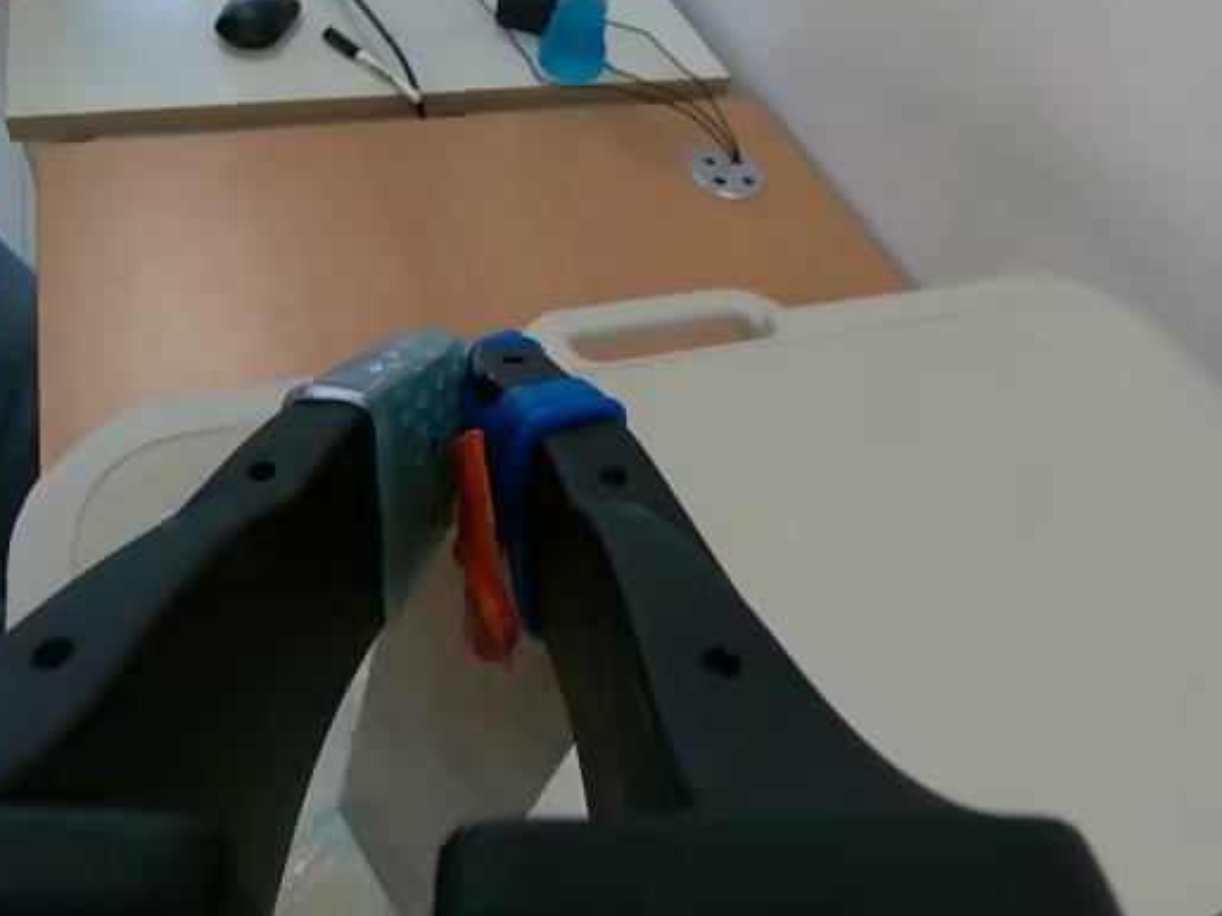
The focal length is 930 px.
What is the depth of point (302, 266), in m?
0.722
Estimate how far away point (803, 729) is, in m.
0.061
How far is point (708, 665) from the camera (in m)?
0.068
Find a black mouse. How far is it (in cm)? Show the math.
Position in the image: (252, 20)
Endpoints: (217, 20), (295, 20)
Apparent span = 295 - 217 = 78 px
Physical span: about 7.2 cm
Distance from the camera = focal length * physical span / apparent span = 930 * 7.2 / 78 = 85.8 cm
